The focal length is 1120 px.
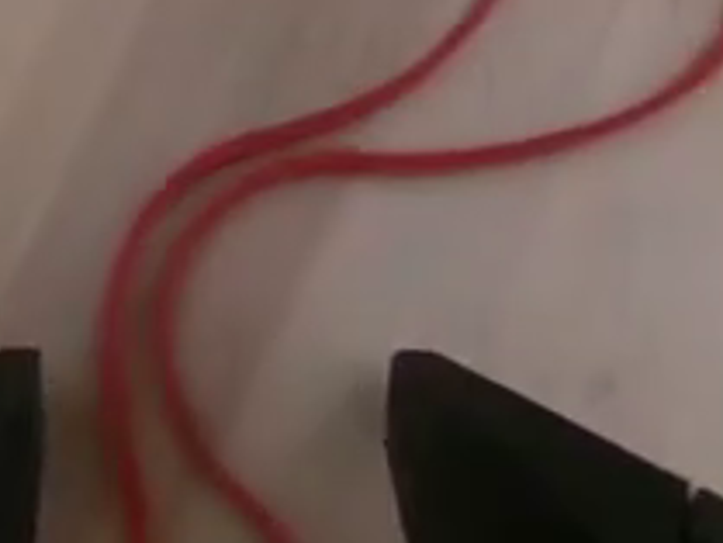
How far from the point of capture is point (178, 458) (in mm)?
116

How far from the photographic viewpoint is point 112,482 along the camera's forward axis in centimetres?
11.4

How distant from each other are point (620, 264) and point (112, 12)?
61 mm

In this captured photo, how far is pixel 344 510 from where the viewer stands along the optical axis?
11.9 cm

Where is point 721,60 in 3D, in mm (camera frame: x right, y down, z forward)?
(37, -23, 128)

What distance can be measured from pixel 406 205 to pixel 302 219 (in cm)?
1.1

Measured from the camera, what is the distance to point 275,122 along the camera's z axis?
0.393 feet

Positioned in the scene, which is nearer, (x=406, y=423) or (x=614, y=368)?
(x=406, y=423)

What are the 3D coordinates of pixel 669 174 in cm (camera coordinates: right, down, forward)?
(3.1, -1.0, 12.7)

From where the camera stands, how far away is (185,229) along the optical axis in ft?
0.383

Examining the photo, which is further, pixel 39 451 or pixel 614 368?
pixel 614 368

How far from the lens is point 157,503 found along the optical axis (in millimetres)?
115

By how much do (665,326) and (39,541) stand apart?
0.228 feet

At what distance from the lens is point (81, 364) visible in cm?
11.5

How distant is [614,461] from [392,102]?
0.050m

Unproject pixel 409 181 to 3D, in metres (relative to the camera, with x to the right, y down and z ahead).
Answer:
(0.005, -0.010, 0.124)

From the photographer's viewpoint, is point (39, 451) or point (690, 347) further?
point (690, 347)

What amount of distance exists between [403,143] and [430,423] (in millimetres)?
36

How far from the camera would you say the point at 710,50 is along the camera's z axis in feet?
0.420

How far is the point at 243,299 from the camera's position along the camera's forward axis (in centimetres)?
11.9
